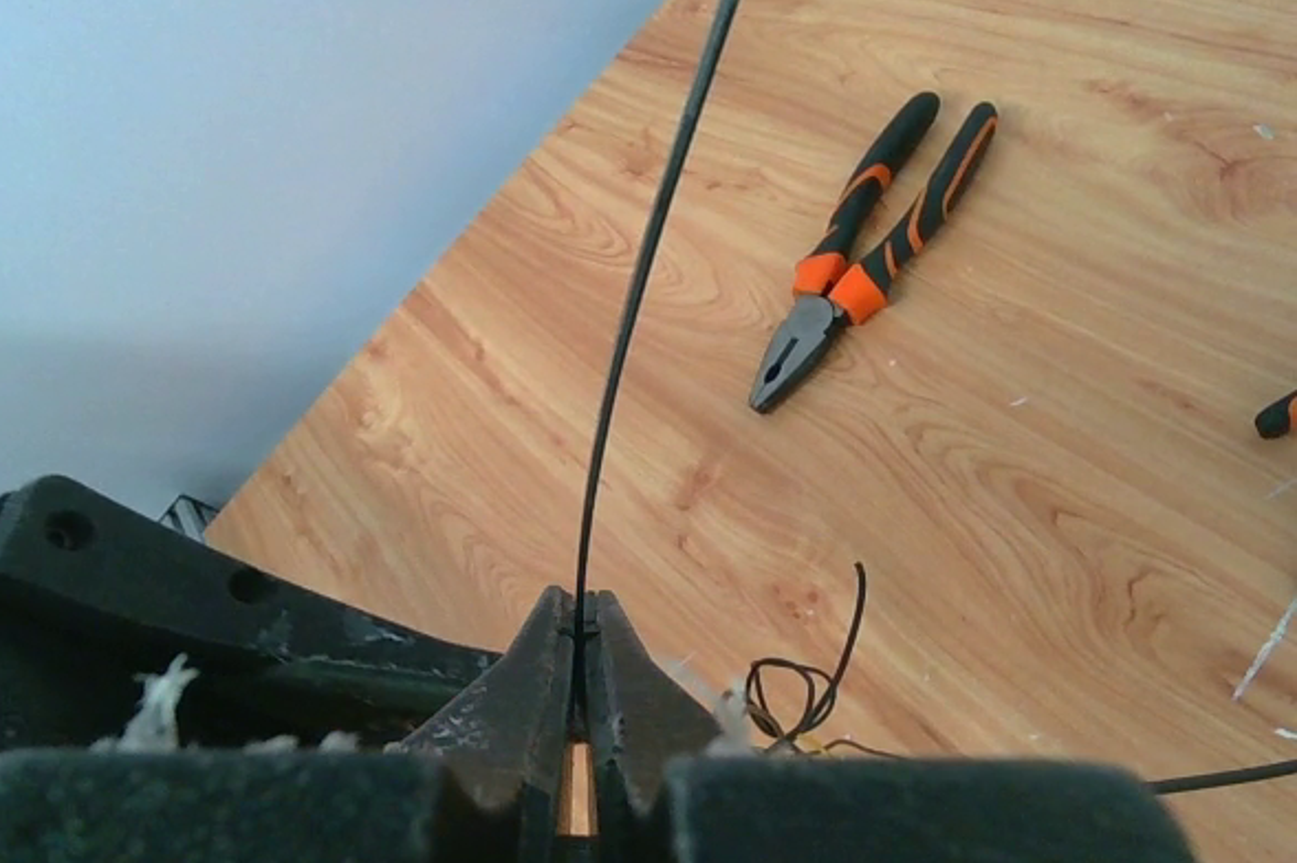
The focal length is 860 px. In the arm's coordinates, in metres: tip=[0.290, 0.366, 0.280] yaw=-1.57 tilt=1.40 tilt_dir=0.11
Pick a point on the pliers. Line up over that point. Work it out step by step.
Pliers: pixel (835, 293)
Spot straight below the gripper: (892, 814)
Error right in the picture ≈ 0.018 m (as if seen from straight overhead; perspective puts the point's pixel left of the landing spot)
Error up in the picture ≈ 0.251 m
Picture right, in the arm's axes = (cos(yaw), sin(yaw)) = (cos(-1.57), sin(-1.57)) = (0.001, -1.000)
Picture up, in the arm's axes = (-sin(yaw), cos(yaw)) = (1.000, 0.001)
Move = error right × picture right + error up × picture up = 0.018 × (0.001, -1.000) + 0.251 × (1.000, 0.001) = (0.251, -0.018) m
Target = tip + move = (0.290, 0.366) + (0.251, -0.018) = (0.541, 0.348) m
Distance to move = √(0.251² + (-0.018)²) = 0.252 m
Lined up to begin with (within 0.02 m)? 0.252 ≥ 0.02, so no
